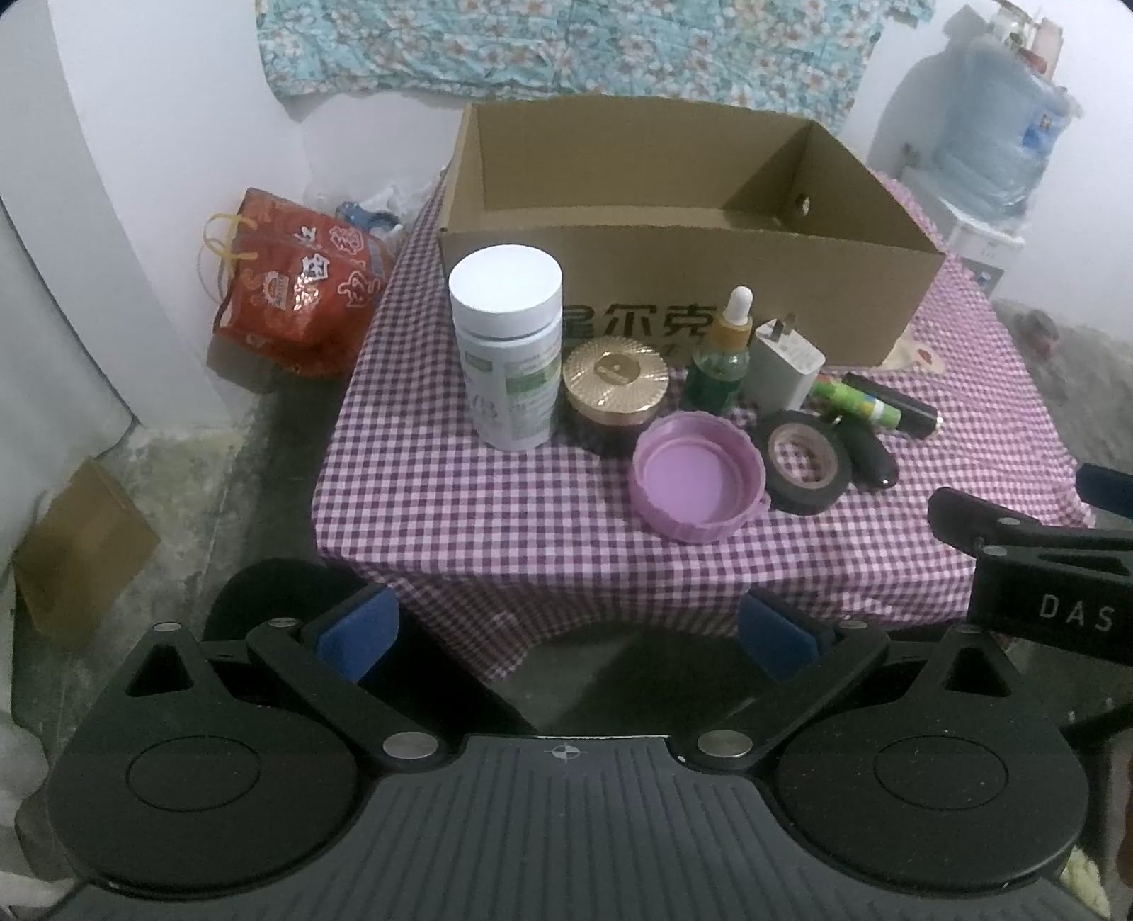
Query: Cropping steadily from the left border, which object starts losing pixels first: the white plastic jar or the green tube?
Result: the white plastic jar
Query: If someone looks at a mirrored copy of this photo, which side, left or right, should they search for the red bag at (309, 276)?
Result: right
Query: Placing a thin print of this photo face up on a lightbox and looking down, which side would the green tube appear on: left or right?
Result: right
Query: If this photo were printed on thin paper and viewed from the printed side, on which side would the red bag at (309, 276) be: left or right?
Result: left
